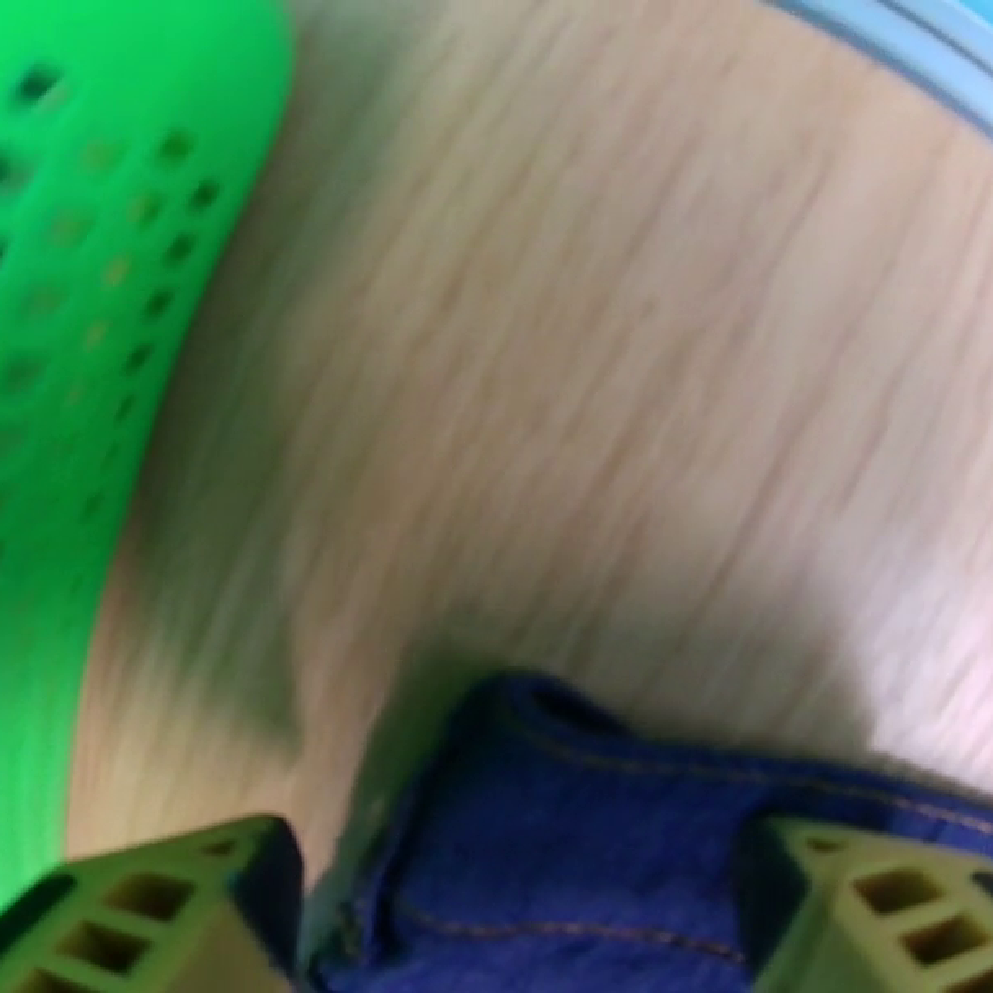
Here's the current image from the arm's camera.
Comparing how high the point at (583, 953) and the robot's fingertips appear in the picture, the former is lower.
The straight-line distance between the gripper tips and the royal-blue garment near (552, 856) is 6 mm.
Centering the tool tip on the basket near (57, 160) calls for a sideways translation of 44 mm to the left.
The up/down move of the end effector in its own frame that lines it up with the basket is 93 mm up.
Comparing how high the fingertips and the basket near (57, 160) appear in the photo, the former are lower.
